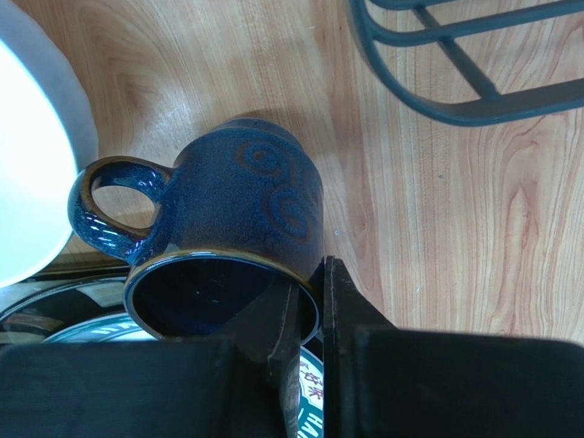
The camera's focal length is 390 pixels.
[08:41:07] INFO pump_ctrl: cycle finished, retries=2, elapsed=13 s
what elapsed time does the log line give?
13 s

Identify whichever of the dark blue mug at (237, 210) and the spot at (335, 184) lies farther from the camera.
The spot at (335, 184).

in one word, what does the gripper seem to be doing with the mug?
grasping

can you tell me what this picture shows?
a black gripper is at the rim of a glazed mug lying on its side on a wood-grain surface, with dishes and part of a rack around it.

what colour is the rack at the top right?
it's a dark grey.

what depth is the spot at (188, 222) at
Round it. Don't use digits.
Eleven centimetres.

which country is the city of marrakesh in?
marrakesh is in morocco.

